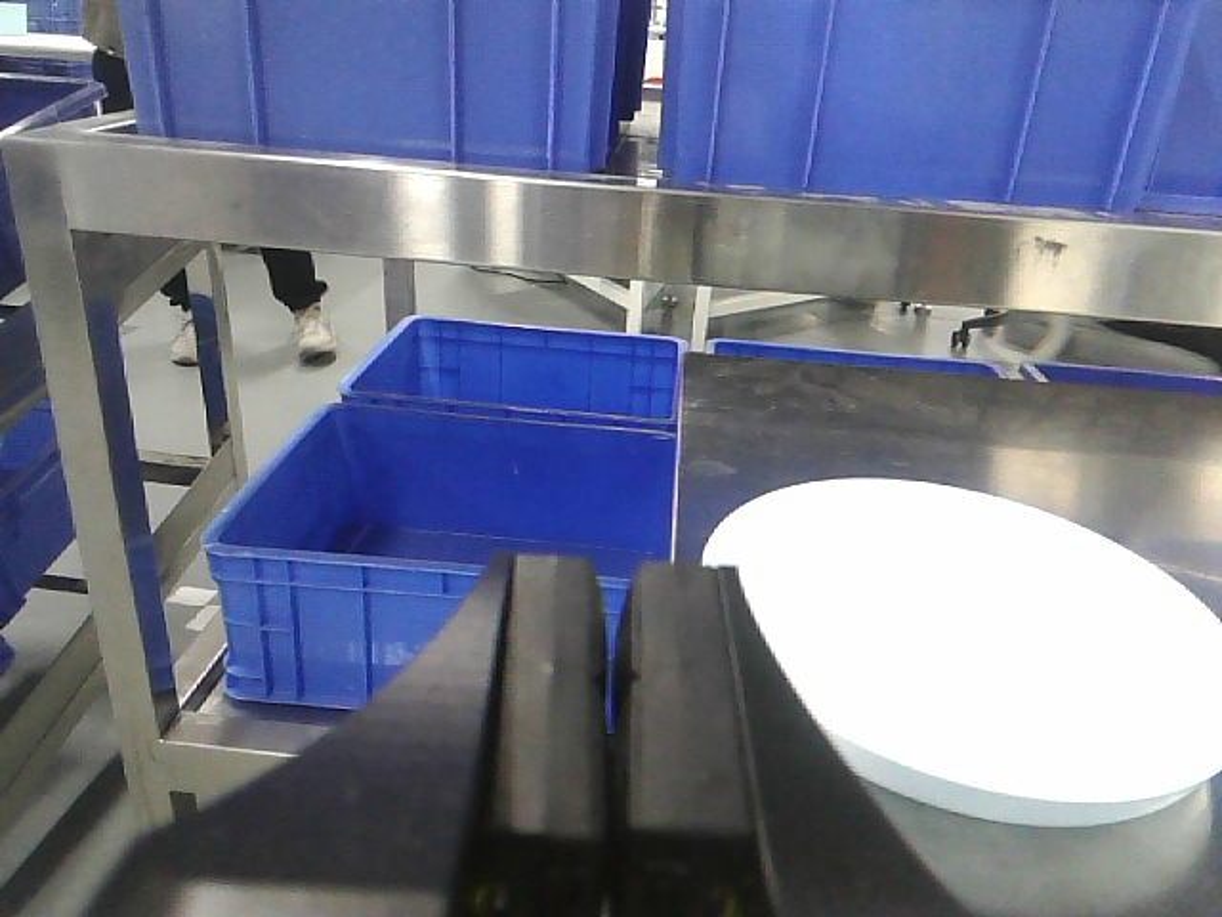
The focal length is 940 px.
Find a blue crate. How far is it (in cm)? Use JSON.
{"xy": [948, 100], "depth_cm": 58.8}
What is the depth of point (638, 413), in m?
1.280
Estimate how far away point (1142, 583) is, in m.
0.352
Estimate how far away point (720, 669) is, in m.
0.089
